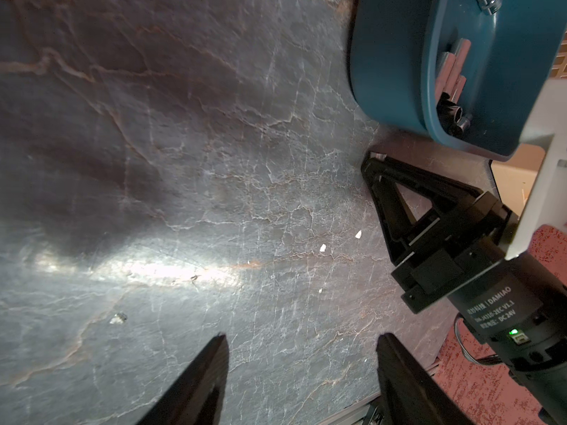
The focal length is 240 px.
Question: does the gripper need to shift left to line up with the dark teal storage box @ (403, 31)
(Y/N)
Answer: N

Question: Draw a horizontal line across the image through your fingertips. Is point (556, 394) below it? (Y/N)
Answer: Y.

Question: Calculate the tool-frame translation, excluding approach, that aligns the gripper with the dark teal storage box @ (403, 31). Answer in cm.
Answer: Move the gripper 5.2 centimetres right and 11.0 centimetres up.

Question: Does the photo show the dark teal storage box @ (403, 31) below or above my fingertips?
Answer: In the photo, the dark teal storage box @ (403, 31) is above the fingertips.

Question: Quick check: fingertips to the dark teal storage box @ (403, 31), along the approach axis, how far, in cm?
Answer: I'd say 8.6 centimetres.

